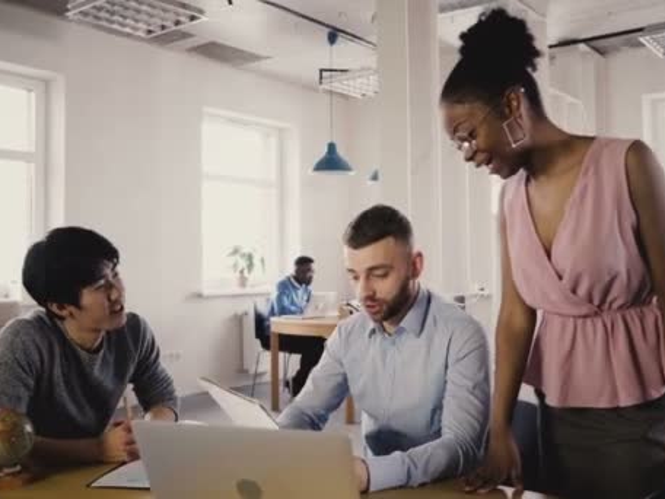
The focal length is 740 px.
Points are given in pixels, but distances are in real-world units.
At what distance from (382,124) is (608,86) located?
3453 millimetres

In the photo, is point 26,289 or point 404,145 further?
point 404,145

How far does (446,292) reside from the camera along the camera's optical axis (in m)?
4.37

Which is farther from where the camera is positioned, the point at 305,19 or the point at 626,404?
the point at 305,19

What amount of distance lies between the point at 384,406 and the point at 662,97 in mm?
5826

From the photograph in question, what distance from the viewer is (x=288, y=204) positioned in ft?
23.7

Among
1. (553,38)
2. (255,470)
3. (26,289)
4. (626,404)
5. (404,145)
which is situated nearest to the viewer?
(255,470)

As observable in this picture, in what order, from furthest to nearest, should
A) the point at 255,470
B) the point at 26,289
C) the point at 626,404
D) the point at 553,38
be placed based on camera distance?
1. the point at 553,38
2. the point at 26,289
3. the point at 626,404
4. the point at 255,470

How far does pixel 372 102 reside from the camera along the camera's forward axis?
7525 millimetres

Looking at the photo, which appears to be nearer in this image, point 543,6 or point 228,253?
point 543,6

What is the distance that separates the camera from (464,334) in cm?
162

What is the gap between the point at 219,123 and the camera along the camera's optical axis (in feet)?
21.7

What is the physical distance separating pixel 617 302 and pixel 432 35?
3152mm

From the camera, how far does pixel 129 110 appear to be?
5615mm

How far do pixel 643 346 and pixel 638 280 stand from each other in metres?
0.11

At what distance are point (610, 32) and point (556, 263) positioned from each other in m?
5.33

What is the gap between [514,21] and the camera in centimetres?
136

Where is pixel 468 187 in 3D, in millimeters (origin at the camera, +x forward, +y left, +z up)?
(6470, -1198, 544)

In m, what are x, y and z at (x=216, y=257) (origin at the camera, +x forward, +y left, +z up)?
(6.64, 1.04, -0.07)

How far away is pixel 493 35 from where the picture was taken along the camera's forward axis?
1.35m

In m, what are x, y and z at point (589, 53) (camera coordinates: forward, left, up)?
(6.47, -2.26, 1.72)

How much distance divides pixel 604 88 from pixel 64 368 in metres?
6.03

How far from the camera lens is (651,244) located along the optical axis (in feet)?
4.02
